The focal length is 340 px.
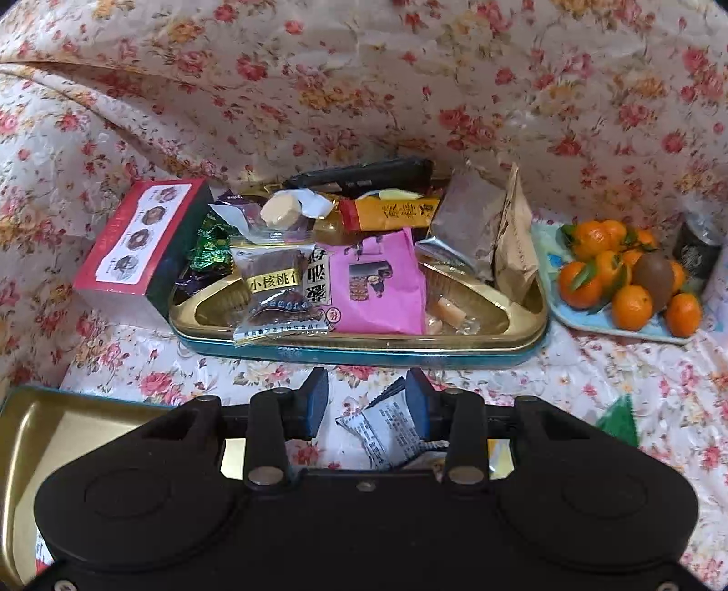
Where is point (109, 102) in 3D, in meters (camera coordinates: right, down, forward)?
(-0.264, -0.198, 0.226)

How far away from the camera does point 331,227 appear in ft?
0.877

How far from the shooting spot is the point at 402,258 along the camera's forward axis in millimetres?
236

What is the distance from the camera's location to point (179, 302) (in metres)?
0.247

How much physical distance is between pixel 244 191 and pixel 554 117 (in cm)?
32.2

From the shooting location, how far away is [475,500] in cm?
5.3

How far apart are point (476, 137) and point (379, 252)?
0.490ft

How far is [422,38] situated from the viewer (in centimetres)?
19.1

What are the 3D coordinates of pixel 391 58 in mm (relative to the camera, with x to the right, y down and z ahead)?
(18, -179, 210)

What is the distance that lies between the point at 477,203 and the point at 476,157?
55 mm

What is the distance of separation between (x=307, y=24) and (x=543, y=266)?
28.7 cm

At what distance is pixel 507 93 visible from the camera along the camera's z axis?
22.0cm

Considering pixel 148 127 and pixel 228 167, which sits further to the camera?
pixel 228 167

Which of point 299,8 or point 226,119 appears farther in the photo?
point 226,119

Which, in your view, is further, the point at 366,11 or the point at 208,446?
the point at 366,11

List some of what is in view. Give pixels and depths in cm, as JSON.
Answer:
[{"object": "pink pouch", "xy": [380, 284], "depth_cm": 23.3}, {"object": "orange bar", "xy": [391, 214], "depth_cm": 27.0}, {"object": "white printed packet", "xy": [387, 432], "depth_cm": 18.7}, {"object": "red box", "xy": [137, 241], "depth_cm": 24.6}, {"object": "blue tin", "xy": [364, 350], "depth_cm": 22.2}]

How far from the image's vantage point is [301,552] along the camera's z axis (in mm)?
41

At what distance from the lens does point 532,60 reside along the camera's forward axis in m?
0.185
